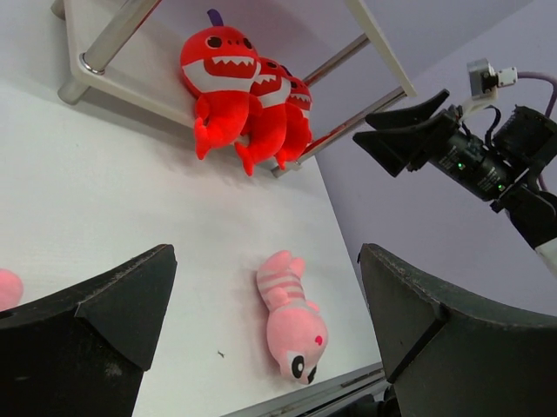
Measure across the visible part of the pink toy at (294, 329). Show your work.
Real span ~ 19.7 cm
Opposite edges: (270, 257), (312, 381)
Apparent span = sqrt((312 - 270)**2 + (381 - 257)**2) = 131 px
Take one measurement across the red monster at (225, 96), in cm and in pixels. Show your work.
Real span ~ 17.3 cm
Opposite edges: (213, 27), (234, 141)
Apparent span = sqrt((234 - 213)**2 + (141 - 27)**2) = 116 px
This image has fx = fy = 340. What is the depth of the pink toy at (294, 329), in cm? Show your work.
Depth = focal length * real span / apparent span = 340 * 19.7 / 131 = 51.1 cm
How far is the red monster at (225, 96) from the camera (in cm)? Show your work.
Depth = focal length * real span / apparent span = 340 * 17.3 / 116 = 50.7 cm
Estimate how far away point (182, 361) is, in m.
0.399
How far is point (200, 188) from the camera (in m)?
0.565
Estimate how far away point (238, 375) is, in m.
0.455
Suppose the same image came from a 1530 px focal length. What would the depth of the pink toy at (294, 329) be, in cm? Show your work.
Depth = focal length * real span / apparent span = 1530 * 19.7 / 131 = 230.1 cm
